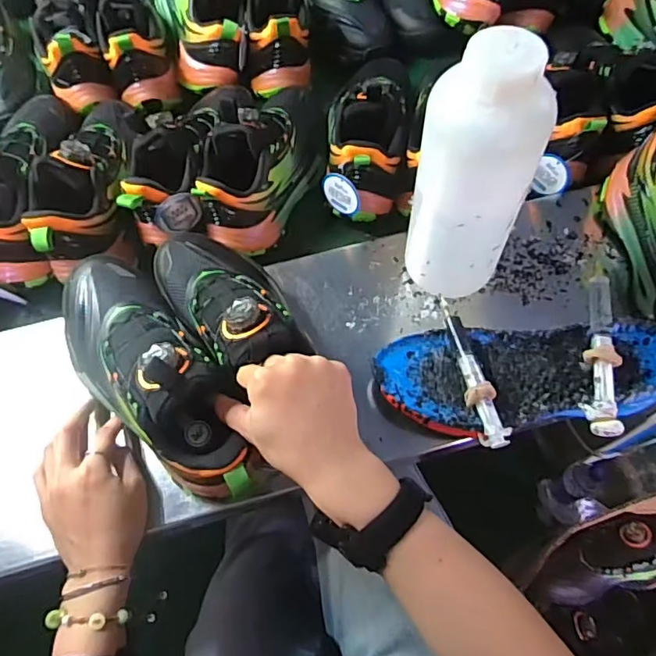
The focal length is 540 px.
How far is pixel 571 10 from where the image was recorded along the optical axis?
0.771m

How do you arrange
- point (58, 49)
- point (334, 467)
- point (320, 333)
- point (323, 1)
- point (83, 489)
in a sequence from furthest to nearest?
point (323, 1) > point (58, 49) > point (320, 333) > point (83, 489) > point (334, 467)

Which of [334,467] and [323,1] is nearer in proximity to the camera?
[334,467]

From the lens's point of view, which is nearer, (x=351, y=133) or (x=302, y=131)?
(x=351, y=133)

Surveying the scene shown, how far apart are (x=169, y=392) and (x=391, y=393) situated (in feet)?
0.667

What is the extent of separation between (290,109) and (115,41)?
211 mm

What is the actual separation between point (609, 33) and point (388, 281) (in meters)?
0.492

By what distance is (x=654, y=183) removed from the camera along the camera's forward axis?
517 mm

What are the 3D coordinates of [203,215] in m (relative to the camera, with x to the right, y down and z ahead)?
(-0.134, -0.121, 0.582)

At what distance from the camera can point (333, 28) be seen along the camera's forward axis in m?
0.745

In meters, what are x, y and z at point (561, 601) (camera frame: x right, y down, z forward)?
(0.346, 0.406, 0.804)

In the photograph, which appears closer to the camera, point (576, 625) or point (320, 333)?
point (320, 333)

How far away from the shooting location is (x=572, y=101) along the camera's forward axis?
0.640 metres

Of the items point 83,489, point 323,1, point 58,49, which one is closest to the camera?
point 83,489

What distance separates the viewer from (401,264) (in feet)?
1.897

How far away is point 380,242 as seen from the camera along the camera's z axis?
59.8 centimetres

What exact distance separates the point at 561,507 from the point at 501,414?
2.566 feet

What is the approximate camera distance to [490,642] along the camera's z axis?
34.3 cm

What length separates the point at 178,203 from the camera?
55.6 centimetres

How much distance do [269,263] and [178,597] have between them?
61.2cm

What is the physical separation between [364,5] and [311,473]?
2.115ft

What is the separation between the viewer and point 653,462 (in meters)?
1.202

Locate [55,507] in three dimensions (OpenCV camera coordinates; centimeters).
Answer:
(-21.9, 14.4, 43.6)
